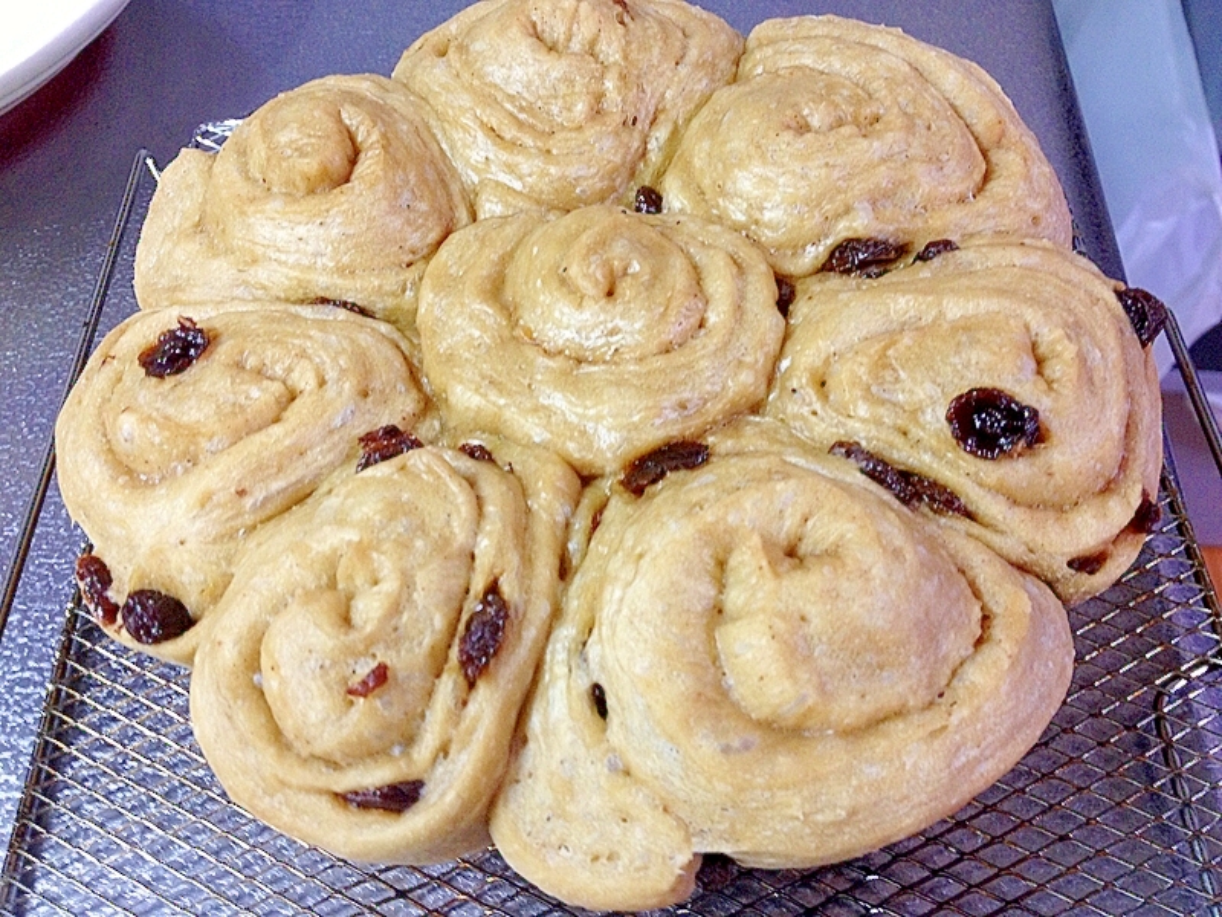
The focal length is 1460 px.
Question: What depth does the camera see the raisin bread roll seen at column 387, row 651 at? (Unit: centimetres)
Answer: approx. 25.0 centimetres

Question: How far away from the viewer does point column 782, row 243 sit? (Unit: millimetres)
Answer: approx. 298 millimetres

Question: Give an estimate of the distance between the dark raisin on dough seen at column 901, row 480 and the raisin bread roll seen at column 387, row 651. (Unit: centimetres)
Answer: approx. 9.8 centimetres

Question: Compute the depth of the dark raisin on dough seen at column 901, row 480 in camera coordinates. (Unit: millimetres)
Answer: approx. 270 millimetres

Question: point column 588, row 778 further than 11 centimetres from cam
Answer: yes

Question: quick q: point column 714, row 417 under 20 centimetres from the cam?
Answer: no

